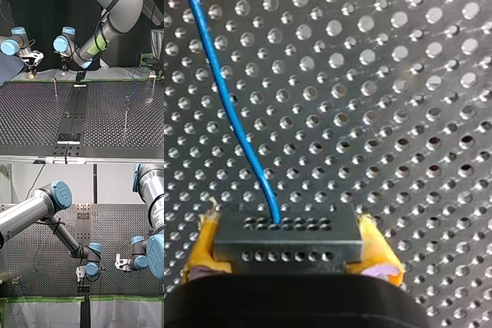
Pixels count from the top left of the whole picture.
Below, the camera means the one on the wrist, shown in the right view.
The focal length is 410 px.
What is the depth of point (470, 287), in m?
0.310
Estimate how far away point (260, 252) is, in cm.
11.2
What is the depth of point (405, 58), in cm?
25.9
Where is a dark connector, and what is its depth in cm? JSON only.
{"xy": [287, 231], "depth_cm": 11.5}
